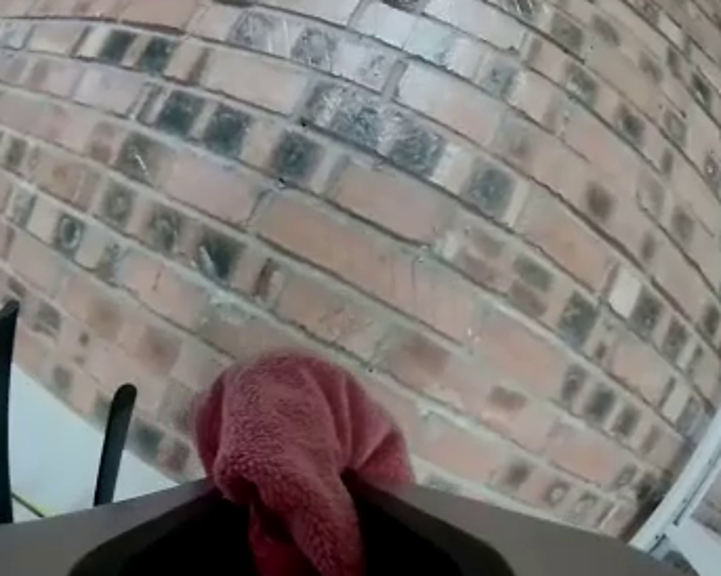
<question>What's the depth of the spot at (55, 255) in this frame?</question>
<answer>About 11.4 inches from the camera.</answer>
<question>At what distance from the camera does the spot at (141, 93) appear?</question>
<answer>Close to 11.4 inches.</answer>
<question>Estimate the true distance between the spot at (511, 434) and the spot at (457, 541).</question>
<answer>That's roughly 13.0 inches.</answer>
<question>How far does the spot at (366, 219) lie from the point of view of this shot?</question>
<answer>Roughly 12.2 inches from the viewpoint.</answer>
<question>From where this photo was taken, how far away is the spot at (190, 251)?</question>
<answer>About 11.9 inches.</answer>
